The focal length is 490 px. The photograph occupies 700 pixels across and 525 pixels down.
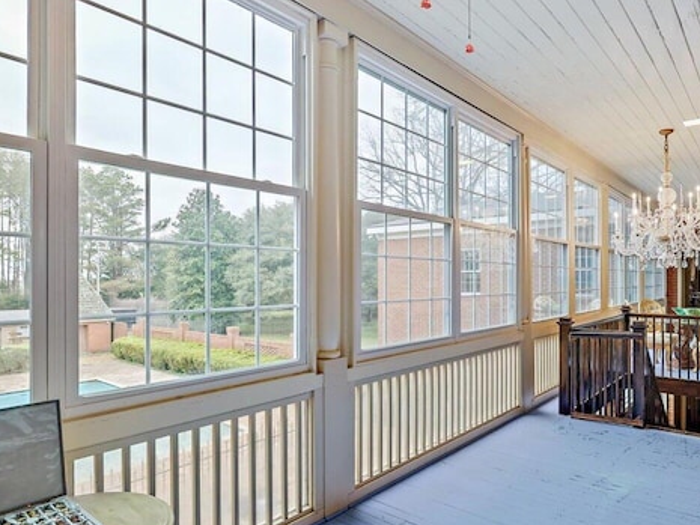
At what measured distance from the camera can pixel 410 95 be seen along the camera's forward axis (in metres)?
3.58

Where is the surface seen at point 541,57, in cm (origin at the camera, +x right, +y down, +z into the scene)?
(139, -148, 353)

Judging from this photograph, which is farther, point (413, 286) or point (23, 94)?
point (413, 286)

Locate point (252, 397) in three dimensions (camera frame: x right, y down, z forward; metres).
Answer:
(-0.47, 0.66, 2.42)

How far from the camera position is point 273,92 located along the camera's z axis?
2695mm

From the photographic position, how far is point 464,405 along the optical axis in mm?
3878

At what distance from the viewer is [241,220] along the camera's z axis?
2.51 metres

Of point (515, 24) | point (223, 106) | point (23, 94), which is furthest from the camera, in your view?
point (515, 24)

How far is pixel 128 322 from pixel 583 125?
477cm

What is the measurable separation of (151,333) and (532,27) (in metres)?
2.83

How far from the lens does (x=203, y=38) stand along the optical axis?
241 cm

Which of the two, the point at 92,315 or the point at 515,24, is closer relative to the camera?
the point at 92,315

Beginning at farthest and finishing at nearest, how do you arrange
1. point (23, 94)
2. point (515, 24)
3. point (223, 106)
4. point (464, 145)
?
point (464, 145), point (515, 24), point (223, 106), point (23, 94)

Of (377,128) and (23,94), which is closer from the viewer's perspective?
(23,94)

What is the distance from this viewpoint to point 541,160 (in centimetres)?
523

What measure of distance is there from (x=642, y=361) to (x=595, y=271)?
2672mm

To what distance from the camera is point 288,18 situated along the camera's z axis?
269cm

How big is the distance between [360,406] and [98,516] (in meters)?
1.70

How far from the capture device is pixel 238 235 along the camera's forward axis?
249 centimetres

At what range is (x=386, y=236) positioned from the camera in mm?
3307

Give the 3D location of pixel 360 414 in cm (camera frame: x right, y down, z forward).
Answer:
(7, 94, 302)

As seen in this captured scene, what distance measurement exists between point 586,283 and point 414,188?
406 centimetres

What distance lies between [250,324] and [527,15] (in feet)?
7.97
